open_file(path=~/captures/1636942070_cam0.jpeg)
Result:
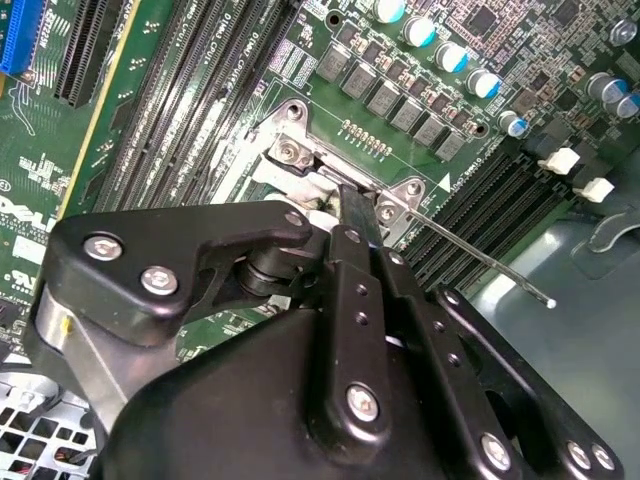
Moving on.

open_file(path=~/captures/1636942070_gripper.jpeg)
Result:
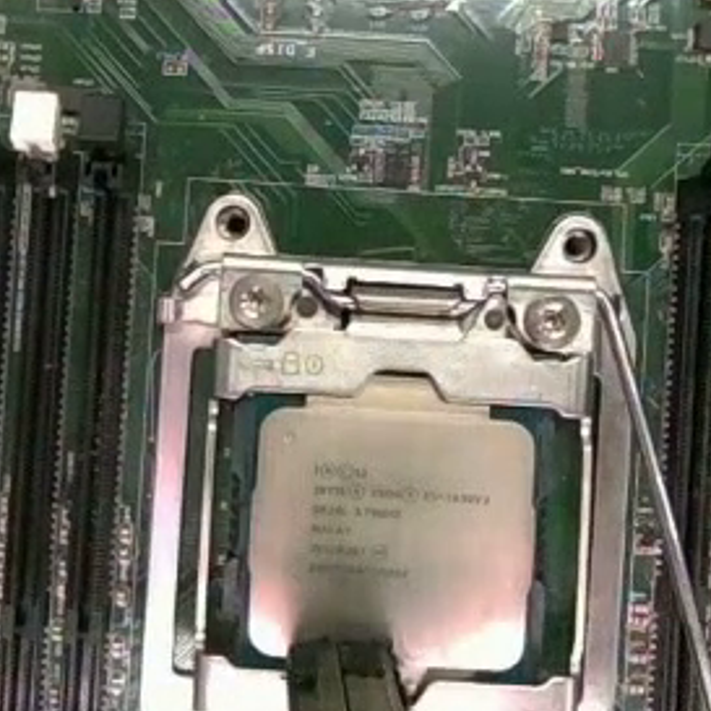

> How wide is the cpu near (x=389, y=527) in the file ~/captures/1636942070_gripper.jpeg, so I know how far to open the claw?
Around 0.044 m.
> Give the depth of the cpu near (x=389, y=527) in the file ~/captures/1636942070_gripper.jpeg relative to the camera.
Around 0.159 m.
